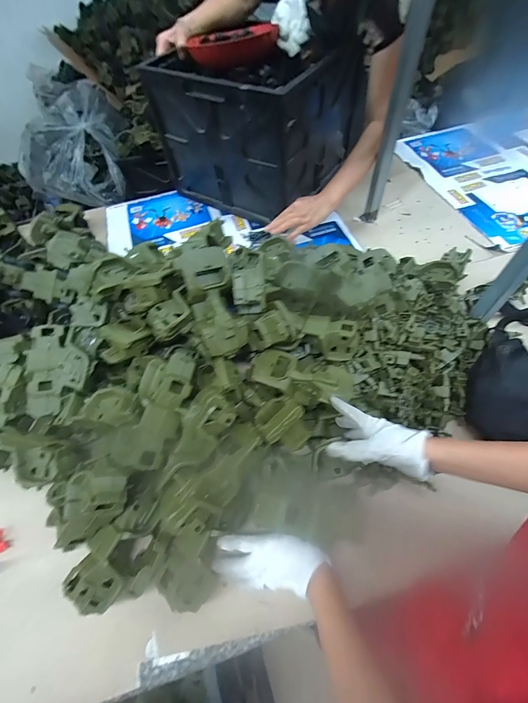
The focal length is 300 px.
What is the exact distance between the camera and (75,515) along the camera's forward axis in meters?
0.424

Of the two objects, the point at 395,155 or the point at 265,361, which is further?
the point at 395,155

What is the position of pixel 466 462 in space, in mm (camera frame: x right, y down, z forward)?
(253, 139, 376)

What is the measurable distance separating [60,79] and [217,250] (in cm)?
213.1

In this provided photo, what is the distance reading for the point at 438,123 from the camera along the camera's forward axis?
5.519 feet

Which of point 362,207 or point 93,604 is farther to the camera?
point 362,207

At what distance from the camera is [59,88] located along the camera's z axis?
1660mm

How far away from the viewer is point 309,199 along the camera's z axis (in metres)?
0.775

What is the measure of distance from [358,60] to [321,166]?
25.7 cm

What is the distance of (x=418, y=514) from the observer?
19.06 inches

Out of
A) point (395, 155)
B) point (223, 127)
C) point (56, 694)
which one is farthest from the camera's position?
point (395, 155)

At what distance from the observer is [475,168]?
3.228ft

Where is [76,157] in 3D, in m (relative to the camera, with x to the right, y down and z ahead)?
(-0.884, -0.918, 1.420)

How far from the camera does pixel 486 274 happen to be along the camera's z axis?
0.778m

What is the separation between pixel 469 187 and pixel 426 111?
1.072 m

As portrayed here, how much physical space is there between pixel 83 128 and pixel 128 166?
412 mm

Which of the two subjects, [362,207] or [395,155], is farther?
[395,155]

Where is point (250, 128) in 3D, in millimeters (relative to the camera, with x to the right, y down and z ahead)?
(-31, -525, 707)

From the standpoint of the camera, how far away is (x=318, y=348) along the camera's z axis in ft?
1.925

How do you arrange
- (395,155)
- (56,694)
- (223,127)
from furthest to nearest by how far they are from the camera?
(395,155) → (223,127) → (56,694)

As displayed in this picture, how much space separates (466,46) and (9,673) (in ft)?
10.127

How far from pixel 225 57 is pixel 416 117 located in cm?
137.5

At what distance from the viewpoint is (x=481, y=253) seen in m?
0.789
